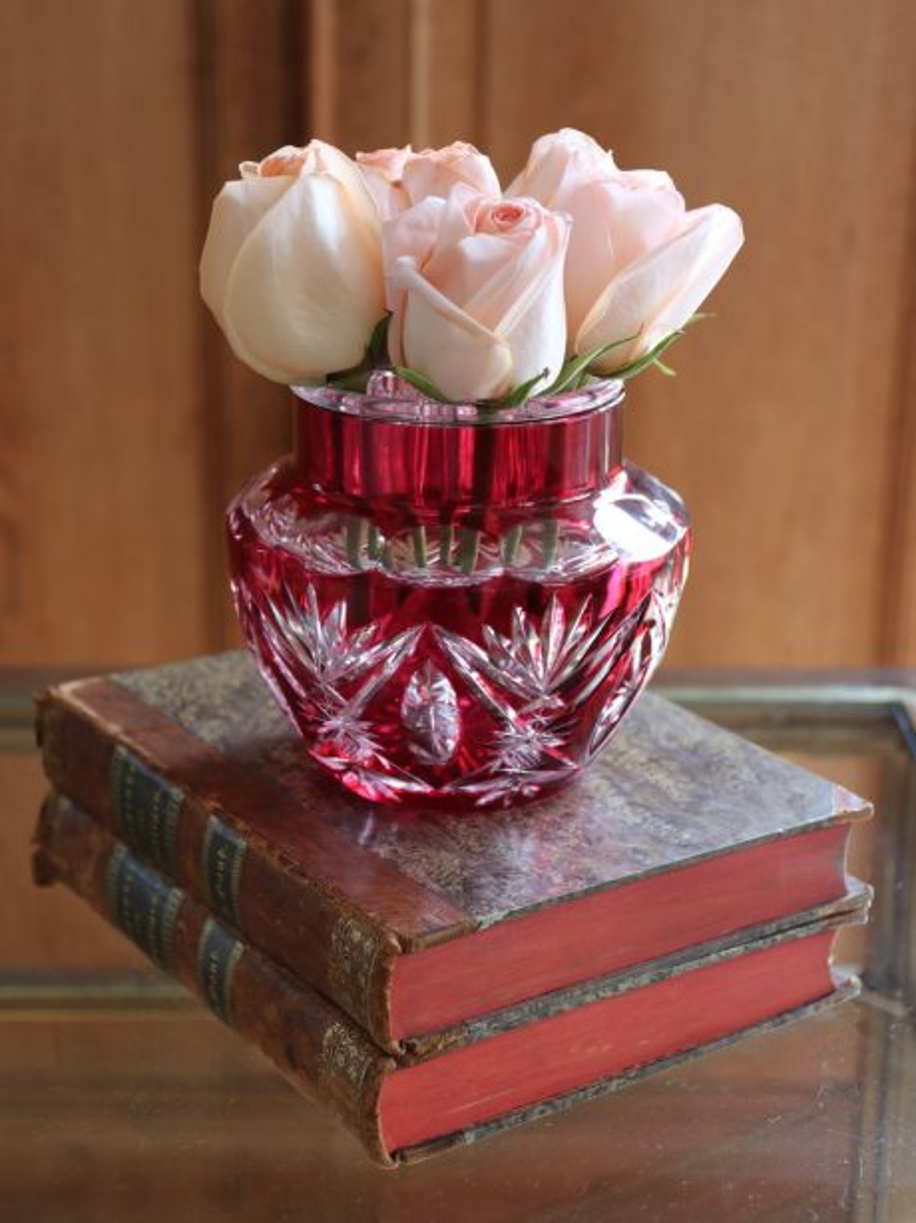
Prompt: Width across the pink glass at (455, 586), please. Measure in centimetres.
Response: ~12.0 centimetres

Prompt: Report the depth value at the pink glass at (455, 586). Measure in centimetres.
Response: ~76.3 centimetres

